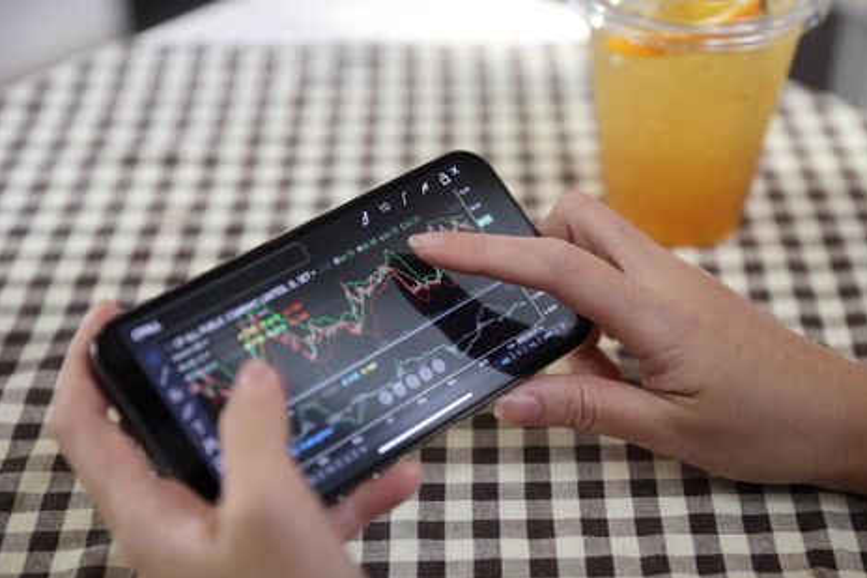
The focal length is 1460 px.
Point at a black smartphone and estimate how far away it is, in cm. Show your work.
Pixel: (339, 335)
Edges: (114, 403), (548, 294)
Apparent span = sqrt((548 - 114)**2 + (403 - 294)**2) = 447 px
Real span ~ 13.8 cm
Distance from the camera = focal length * real span / apparent span = 1460 * 13.8 / 447 = 45.1 cm
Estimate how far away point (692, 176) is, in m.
0.56
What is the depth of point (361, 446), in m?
0.44
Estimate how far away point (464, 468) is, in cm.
49.0
